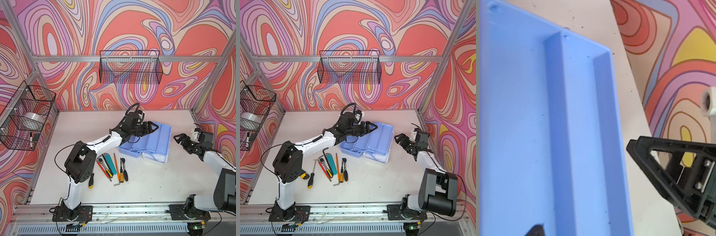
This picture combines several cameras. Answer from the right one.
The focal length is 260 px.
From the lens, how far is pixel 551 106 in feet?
0.663

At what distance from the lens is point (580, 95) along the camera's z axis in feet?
0.701

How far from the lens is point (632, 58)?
0.596m

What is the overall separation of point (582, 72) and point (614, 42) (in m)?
0.300

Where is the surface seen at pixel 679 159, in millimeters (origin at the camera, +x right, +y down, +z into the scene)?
(87, 40, 267)

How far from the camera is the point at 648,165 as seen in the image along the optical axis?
23.9cm

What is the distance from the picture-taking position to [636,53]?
586 mm

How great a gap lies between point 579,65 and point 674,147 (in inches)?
4.35

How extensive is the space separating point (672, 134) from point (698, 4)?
0.900 feet

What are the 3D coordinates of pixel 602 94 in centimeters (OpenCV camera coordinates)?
(0.5, -2.0, 23.1)

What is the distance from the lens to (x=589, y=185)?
21.0 centimetres

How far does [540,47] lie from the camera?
0.648 feet

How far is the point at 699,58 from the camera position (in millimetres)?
507

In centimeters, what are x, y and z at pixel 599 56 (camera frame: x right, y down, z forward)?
(0.3, -5.4, 23.5)

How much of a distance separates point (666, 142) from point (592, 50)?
0.341 ft

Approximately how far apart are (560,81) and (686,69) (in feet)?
1.322

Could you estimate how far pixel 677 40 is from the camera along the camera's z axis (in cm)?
52.2
